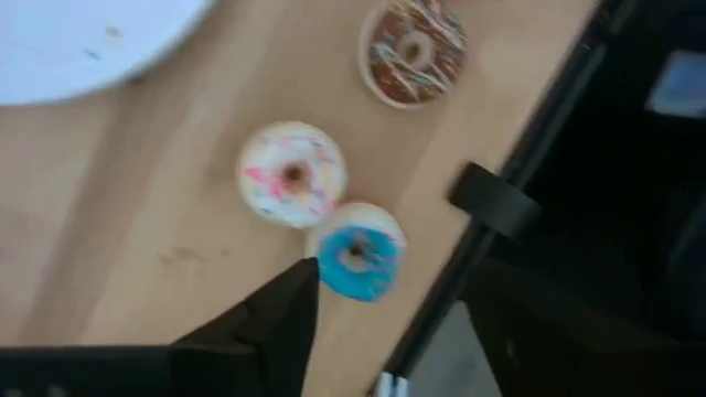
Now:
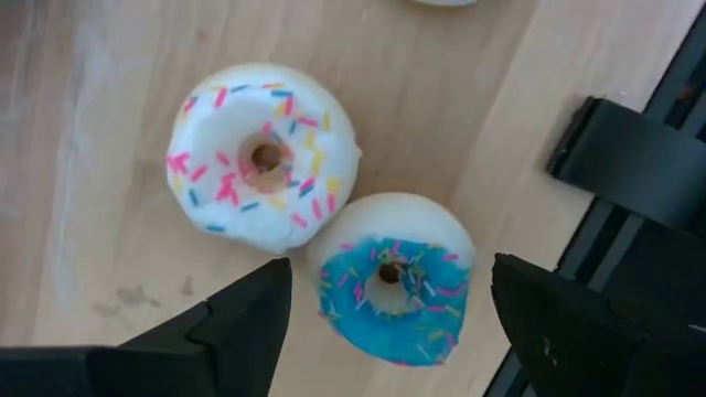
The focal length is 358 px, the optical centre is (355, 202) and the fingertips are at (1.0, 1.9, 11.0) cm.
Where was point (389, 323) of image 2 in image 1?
[353, 277]
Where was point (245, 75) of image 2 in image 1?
[295, 130]
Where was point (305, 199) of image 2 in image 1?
[318, 200]
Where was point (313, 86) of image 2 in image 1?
[328, 139]
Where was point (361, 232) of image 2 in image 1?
[345, 222]
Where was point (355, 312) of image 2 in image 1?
[335, 268]
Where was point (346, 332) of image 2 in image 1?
[328, 280]
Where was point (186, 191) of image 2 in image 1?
[253, 188]
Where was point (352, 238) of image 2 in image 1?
[340, 225]
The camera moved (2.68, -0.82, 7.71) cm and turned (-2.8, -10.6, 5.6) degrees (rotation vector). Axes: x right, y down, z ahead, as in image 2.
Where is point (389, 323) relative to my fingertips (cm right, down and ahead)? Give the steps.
Same point in image 1: (353, 277)
Lens distortion: small
Without the rotation = (353, 277) rotated by (2.8, 10.6, -5.6) degrees = (426, 257)
Disparity in y = 257 − 323 = -66 px
Pixels from centre = 257 − 202 = 55 px
Depth = (focal length × move down − pixels from centre × move ahead) ÷ disparity = (358 × (-0.82) − 55 × 7.71) ÷ (-66) = (-293.56 − 424.05) ÷ (-66) = -717.61 ÷ (-66) = 10.9 cm
Right of the camera = (x − centre x) × depth ÷ focal length = (389 − 355) × 10.9 ÷ 358 = 1.0 cm
Down from the camera = (y − centre y) × depth ÷ focal length = (323 − 202) × 10.9 ÷ 358 = 3.7 cm
From the fingertips = (right, down, depth) − fingertips = (1.0, 3.7, 10.9) − (1.0, 1.9, 11.0) = (0.0, 1.8, -0.1) cm
Between the fingers? maybe
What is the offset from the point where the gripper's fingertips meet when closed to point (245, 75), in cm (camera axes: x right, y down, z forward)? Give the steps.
Same point in image 1: (295, 130)
Lens distortion: small
Without the rotation = (295, 130) rotated by (2.8, 10.6, -5.6) degrees = (354, 116)
Disparity in x = 354 − 245 = 109 px
Pixels from centre = 354 − 355 = -1 px
Depth = (focal length × move right − pixels from centre × move ahead) ÷ disparity = (358 × 2.68 − (-1) × 7.71) ÷ 109 = (959.44 − (-7.71)) ÷ 109 = 967.15 ÷ 109 = 8.9 cm
Right of the camera = (x − centre x) × depth ÷ focal length = (245 − 355) × 8.9 ÷ 358 = -2.7 cm
Down from the camera = (y − centre y) × depth ÷ focal length = (75 − 202) × 8.9 ÷ 358 = -3.2 cm
From the fingertips = (right, down, depth) − fingertips = (-2.7, -3.2, 8.9) − (1.0, 1.9, 11.0) = (-3.7, -5.1, -2.1) cm
Between the fingers? no
